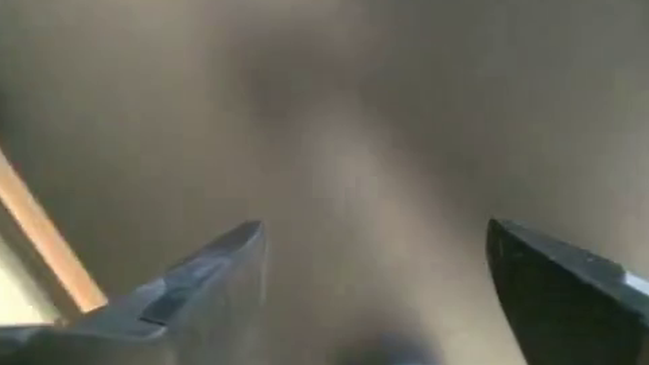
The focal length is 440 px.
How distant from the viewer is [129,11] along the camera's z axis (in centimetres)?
22.4

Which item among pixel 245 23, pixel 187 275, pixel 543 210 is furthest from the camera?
pixel 543 210

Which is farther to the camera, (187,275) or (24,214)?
(24,214)

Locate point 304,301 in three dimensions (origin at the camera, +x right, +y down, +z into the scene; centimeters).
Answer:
(-1.2, 7.4, 27.9)

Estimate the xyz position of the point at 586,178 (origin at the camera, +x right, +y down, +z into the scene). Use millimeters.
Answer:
(162, -3, 262)

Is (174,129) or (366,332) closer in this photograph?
(174,129)

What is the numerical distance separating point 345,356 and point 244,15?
220 mm

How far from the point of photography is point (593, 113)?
250mm

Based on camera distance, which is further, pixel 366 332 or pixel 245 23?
pixel 366 332

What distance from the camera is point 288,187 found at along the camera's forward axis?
0.840ft

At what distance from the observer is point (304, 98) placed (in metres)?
0.24

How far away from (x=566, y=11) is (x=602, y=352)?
8.84 inches

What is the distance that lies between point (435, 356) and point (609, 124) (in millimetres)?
184

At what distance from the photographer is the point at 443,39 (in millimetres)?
234

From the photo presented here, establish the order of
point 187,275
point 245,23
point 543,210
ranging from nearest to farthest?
point 187,275 → point 245,23 → point 543,210

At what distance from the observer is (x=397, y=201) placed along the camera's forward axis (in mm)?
261

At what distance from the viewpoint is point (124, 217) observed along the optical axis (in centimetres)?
25.7

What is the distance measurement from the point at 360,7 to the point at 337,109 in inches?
2.20

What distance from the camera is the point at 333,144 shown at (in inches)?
9.81

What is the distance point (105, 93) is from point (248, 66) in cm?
7.8

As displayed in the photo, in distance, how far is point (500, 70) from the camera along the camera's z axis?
240 millimetres

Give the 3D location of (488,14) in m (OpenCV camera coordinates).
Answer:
(0.090, -0.092, 0.230)

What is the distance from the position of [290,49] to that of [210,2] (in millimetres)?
47
